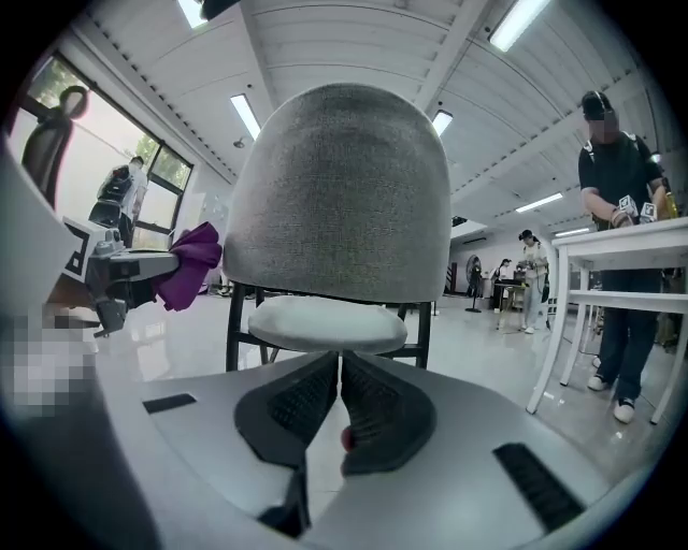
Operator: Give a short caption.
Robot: Gripper facing a chair indoors
Operator: What's the distance from my viewpoint to the surface at (x=213, y=169)? (in cm)
Robot: 277.3 centimetres.
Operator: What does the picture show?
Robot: A gripper's view of a chair in a bright, white-floored room, with a purple cloth held at the left and people working in the background.
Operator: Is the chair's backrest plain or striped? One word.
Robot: Plain
Operator: What's the z-distance of the seat at (x=328, y=322) from the camera? (in cm)
Robot: 33.6 centimetres.
